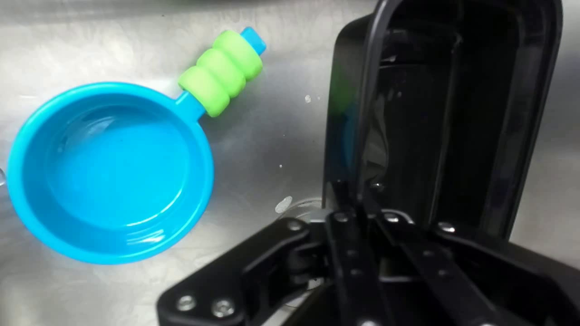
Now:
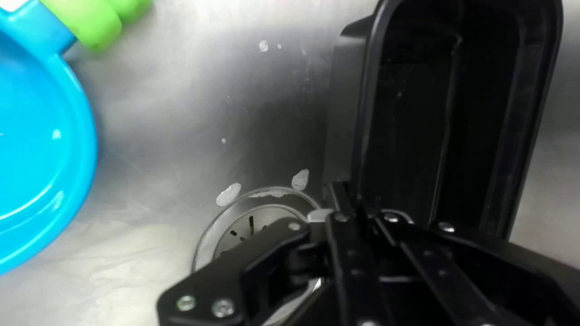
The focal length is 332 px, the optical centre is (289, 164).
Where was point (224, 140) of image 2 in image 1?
[281, 165]
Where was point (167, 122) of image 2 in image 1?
[244, 154]
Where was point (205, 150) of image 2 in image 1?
[267, 173]
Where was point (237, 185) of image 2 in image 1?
[289, 198]
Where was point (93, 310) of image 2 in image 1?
hidden
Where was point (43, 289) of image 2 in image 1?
[165, 270]
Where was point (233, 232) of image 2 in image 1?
hidden
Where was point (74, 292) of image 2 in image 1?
[183, 273]
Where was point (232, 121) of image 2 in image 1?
[286, 151]
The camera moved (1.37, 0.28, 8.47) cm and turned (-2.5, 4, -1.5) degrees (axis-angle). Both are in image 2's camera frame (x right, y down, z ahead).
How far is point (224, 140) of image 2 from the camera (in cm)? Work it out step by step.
In image 1: (281, 165)
Lens distortion: small
Without the rotation = (281, 165) rotated by (2.5, -4, 1.5) degrees = (258, 150)
Disparity in x = 258 − 224 = 34 px
Pixels from centre = 258 − 289 = -31 px
Depth = (focal length × move right − pixels from centre × move ahead) ÷ disparity = (332 × 1.37 − (-31) × 8.47) ÷ 34 = (454.84 − (-262.57)) ÷ 34 = 717.41 ÷ 34 = 21.1 cm
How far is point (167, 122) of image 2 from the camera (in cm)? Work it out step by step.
In image 1: (244, 154)
Lens distortion: small
Without the rotation = (244, 154) rotated by (2.5, -4, 1.5) degrees = (220, 138)
Disparity in x = 220 − 167 = 53 px
Pixels from centre = 220 − 289 = -69 px
Depth = (focal length × move right − pixels from centre × move ahead) ÷ disparity = (332 × 1.37 − (-69) × 8.47) ÷ 53 = (454.84 − (-584.43)) ÷ 53 = 1039.27 ÷ 53 = 19.6 cm
